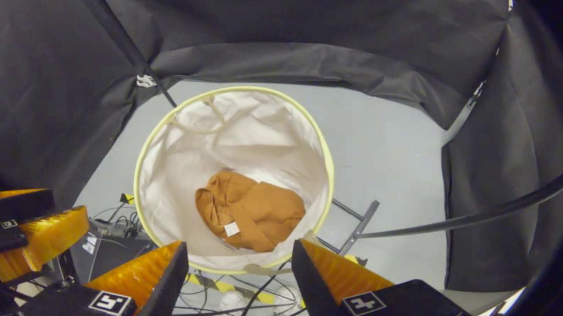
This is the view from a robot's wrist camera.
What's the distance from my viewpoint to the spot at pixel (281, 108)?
16.1 in
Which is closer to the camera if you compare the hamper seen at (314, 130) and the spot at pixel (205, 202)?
the hamper seen at (314, 130)
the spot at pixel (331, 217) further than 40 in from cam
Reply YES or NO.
NO
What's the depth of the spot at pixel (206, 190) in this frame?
21.0 in
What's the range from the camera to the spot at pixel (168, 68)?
37.9 in
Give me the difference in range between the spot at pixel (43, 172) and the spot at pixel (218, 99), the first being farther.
9.9 in
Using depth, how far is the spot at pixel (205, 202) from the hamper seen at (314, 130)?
12.9 in
